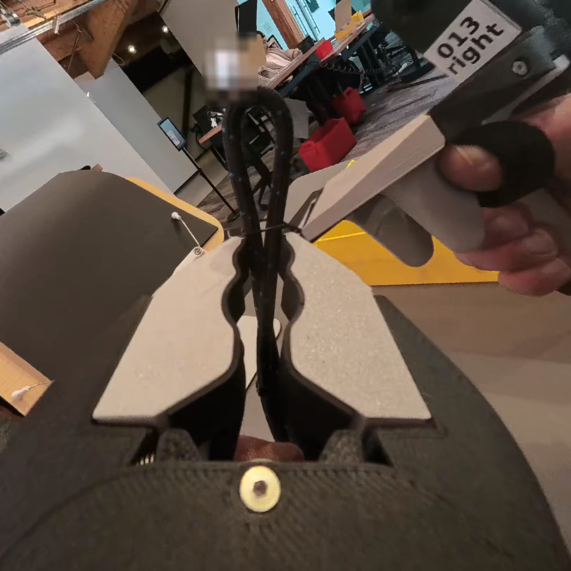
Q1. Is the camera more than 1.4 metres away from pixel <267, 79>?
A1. Yes

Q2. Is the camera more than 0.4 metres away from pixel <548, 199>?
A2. No

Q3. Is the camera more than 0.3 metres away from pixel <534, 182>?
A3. No

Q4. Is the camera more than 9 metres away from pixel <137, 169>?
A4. No

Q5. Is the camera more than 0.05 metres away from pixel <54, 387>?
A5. Yes

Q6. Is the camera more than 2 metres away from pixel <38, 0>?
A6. Yes

